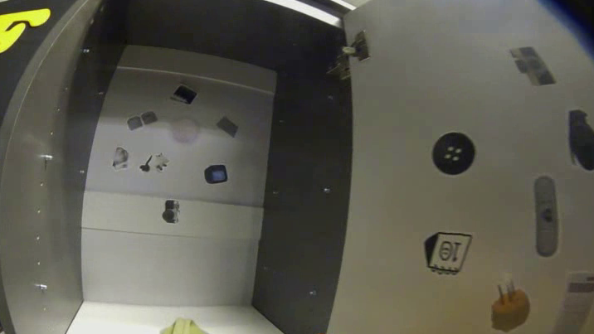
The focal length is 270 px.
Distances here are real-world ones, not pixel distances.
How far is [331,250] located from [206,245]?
264 mm

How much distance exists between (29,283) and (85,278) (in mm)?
249

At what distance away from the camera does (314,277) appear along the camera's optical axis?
13.36 inches

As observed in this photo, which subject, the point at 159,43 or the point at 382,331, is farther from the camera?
the point at 159,43

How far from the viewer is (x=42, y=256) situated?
176mm

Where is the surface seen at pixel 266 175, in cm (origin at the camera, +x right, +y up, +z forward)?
(-6.3, -1.9, 55.3)

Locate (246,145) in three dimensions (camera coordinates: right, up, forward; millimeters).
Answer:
(-102, 52, 543)

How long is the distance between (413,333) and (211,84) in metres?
0.580

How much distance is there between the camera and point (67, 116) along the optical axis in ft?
0.786

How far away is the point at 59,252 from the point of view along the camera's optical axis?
0.752 feet

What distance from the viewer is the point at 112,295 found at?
34.6 centimetres

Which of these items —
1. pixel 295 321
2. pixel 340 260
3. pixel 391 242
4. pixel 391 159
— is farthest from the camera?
pixel 295 321

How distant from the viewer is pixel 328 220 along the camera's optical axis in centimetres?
34.4

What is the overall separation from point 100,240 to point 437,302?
50.9 centimetres

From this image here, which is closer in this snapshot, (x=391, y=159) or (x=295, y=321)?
(x=391, y=159)

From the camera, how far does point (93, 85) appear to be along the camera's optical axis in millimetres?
316

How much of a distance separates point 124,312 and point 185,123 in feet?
1.397

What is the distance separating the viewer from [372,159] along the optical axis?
0.291m

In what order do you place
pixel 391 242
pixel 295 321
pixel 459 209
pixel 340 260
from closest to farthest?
pixel 459 209 → pixel 391 242 → pixel 340 260 → pixel 295 321

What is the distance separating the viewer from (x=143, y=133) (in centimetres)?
44.3

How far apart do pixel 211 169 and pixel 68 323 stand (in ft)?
1.341

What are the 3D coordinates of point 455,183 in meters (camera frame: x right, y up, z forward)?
(0.134, -0.008, 0.197)

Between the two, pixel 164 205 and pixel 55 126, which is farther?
pixel 164 205
